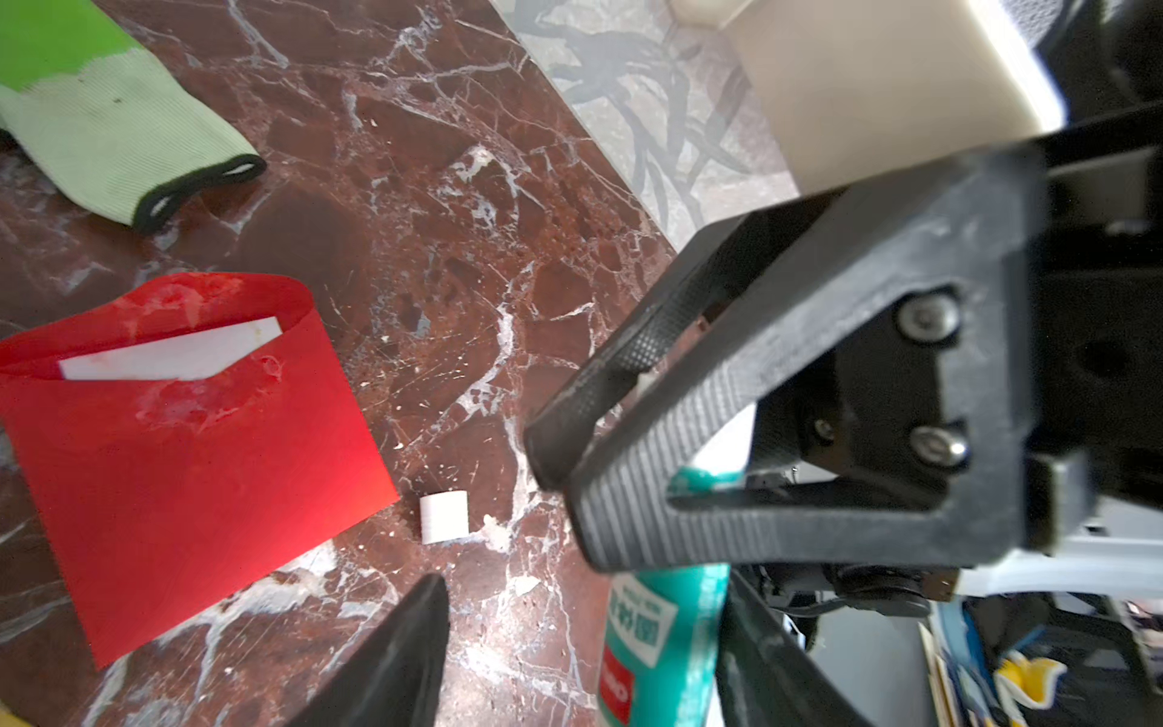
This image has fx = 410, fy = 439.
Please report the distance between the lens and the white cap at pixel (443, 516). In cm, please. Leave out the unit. 21.3
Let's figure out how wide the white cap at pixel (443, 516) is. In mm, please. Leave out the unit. 25
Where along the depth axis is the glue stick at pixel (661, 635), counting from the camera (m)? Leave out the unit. 0.077
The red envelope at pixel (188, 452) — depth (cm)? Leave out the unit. 17.3
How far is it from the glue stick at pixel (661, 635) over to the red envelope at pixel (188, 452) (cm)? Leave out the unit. 20.6
